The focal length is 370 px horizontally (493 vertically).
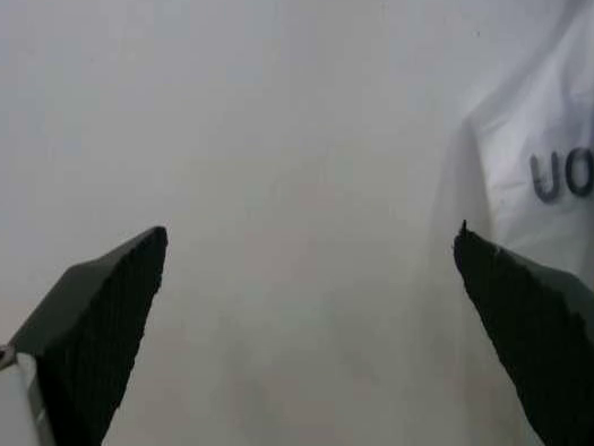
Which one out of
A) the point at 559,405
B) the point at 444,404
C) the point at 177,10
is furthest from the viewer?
the point at 444,404

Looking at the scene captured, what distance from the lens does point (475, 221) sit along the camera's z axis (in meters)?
0.37

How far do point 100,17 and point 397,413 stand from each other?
1.340 feet

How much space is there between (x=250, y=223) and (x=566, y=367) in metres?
0.29

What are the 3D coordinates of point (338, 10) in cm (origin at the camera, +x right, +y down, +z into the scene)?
(3.7, -14.1, 33.5)

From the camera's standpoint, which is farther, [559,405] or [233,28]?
[233,28]

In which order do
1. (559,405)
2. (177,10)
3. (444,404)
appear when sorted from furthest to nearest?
1. (444,404)
2. (177,10)
3. (559,405)

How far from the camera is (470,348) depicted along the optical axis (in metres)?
0.39

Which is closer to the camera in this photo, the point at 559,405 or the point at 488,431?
the point at 559,405

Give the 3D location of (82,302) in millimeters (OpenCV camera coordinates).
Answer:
(-49, 14, 81)

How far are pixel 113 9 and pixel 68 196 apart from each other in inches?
5.19

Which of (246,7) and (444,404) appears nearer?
(246,7)

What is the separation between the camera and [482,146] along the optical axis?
32.4 cm

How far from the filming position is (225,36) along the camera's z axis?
327 millimetres

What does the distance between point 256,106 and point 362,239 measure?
13.9cm

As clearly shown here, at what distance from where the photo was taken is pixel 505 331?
10.2 cm

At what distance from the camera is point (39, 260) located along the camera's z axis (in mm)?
335

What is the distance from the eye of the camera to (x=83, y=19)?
31.2cm

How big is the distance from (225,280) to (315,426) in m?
0.15

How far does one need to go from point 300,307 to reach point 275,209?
0.257 ft

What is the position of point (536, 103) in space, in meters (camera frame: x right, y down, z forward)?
(0.201, -0.075, 0.322)

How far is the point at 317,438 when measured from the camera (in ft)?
1.29

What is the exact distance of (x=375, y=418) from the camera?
395mm
